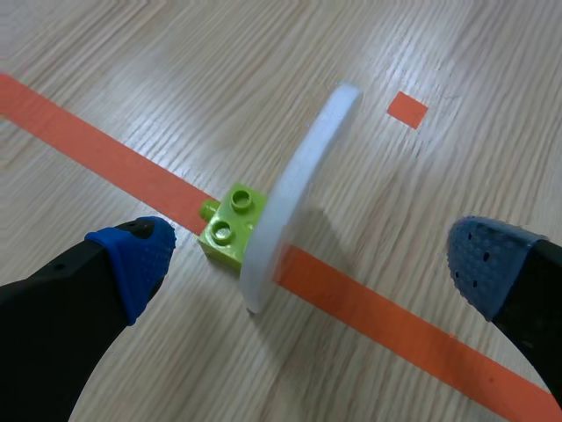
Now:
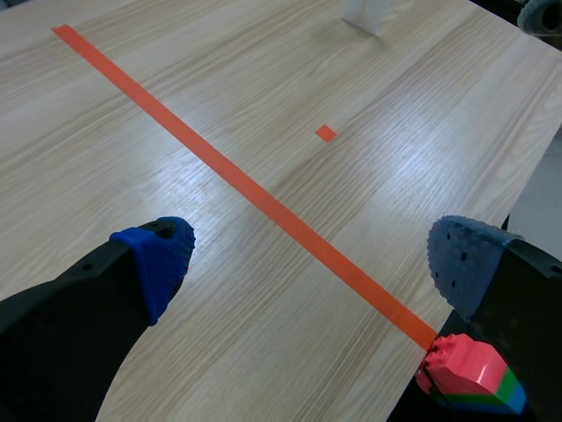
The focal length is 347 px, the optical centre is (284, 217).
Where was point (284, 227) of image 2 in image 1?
[393, 344]
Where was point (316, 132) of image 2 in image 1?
[389, 110]
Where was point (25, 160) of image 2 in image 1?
out of view
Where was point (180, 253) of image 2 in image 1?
on the gripper
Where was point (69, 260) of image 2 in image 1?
out of view
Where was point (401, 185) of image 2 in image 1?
out of view
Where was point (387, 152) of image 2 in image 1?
[525, 124]
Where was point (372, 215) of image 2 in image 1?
hidden
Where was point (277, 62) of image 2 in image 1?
out of view
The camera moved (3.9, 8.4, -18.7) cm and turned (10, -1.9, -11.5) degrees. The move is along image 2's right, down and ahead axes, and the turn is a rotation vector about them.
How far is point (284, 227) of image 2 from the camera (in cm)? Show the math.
Match in image 1: (393, 344)
Lens distortion: small
With the camera's turn undone = (393, 344) rotated by (-10, 1.9, 11.5) degrees = (379, 443)
Parallax in y = 443 - 227 = 216 px
Pixels from centre = 443 - 217 = 226 px
Depth = (focal length · move down - pixels from centre · move ahead) / parallax = (347 · 8.4 - 226 · (-18.7)) / 216 = (2914.8 - (-4226.2)) / 216 = 7141 / 216 = 33.1 cm
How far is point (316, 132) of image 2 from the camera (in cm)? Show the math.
Match in image 1: (389, 110)
Lens distortion: small
With the camera's turn undone = (389, 110) rotated by (-10, 1.9, 11.5) degrees = (411, 196)
Parallax in x = 411 - 316 = 95 px
Pixels from centre = 411 - 284 = 127 px
Depth = (focal length · move right - pixels from centre · move ahead) / parallax = (347 · 3.9 - 127 · (-18.7)) / 95 = (1353.3 - (-2374.9)) / 95 = 3728.2 / 95 = 39.2 cm
